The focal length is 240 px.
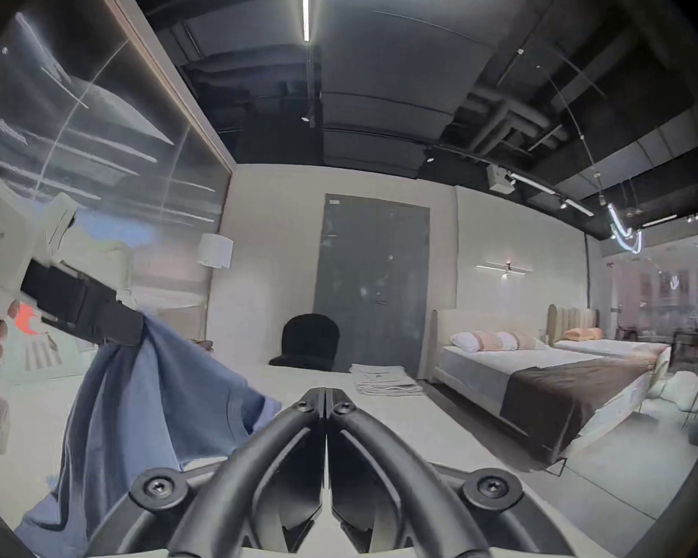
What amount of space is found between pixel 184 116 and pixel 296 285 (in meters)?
2.29

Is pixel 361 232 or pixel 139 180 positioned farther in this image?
pixel 361 232

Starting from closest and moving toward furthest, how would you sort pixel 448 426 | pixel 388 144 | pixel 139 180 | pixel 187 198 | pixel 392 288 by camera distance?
pixel 448 426, pixel 139 180, pixel 187 198, pixel 388 144, pixel 392 288

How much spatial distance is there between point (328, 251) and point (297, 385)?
2.11 meters

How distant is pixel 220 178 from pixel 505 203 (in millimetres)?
4305

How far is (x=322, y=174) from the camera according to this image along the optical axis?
302.9 cm

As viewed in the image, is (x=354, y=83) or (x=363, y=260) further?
(x=363, y=260)

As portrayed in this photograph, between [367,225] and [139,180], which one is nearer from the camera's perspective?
[139,180]

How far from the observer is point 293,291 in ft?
9.25

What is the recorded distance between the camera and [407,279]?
3006mm

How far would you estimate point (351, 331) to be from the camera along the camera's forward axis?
286.3cm

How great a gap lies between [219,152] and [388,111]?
6.676 feet

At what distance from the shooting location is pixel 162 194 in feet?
5.21

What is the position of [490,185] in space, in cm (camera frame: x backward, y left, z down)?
(-326.5, -231.3, -152.2)

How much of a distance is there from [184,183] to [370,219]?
2247mm

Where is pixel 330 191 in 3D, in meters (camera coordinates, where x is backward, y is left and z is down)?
(-3.018, 0.227, -1.165)

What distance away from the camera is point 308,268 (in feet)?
9.44

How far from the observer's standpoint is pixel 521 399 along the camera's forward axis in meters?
1.20

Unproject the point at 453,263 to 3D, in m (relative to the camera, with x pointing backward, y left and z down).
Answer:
(-3.089, -1.444, -0.216)

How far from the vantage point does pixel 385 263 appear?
3.00m

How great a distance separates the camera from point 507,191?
324.5 centimetres

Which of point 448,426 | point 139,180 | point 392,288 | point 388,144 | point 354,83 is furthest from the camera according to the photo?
point 392,288

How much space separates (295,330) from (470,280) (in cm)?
244.7
